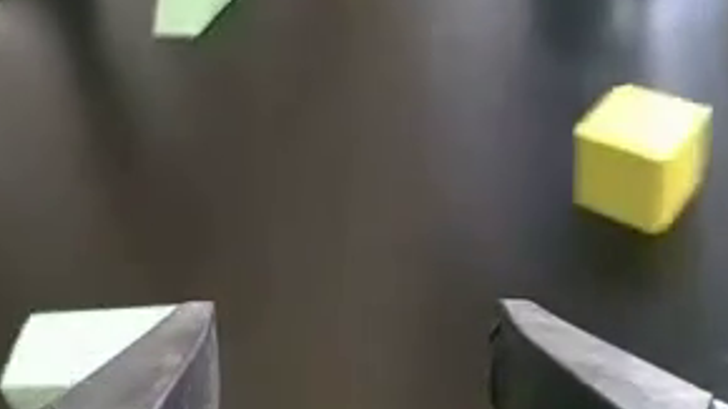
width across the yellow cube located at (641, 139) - 42 millimeters.
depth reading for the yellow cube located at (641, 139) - 244 millimeters.
